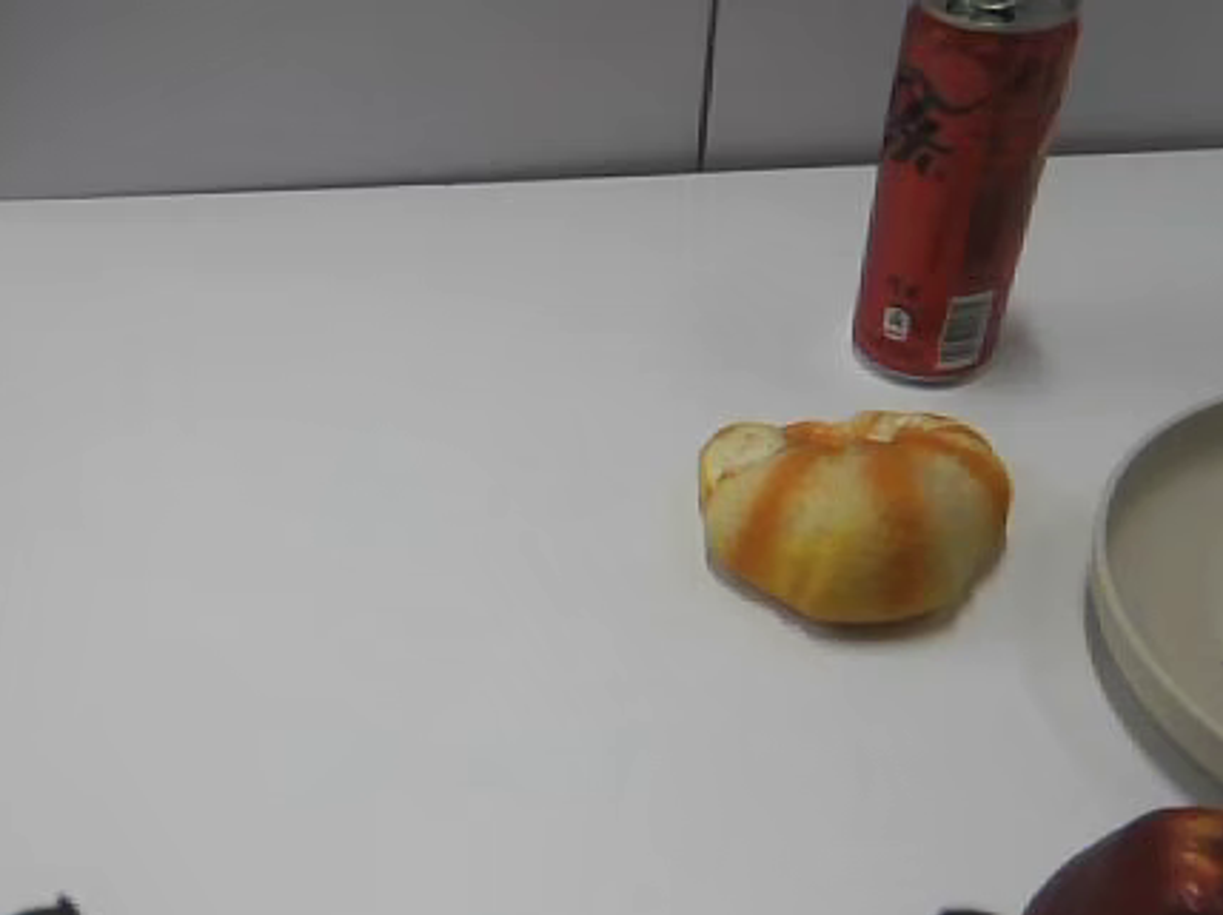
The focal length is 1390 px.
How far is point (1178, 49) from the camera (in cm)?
65.8
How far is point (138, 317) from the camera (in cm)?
62.3
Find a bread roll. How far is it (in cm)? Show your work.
Location: (859, 514)
Endpoints: (702, 520), (1007, 520)
Size in pixels = 1007 - 702 = 305 px
Physical size ≈ 10.0 cm
Depth = focal length · physical size / size in pixels = 1390 · 10.0 / 305 = 45.6 cm
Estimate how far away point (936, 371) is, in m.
0.563
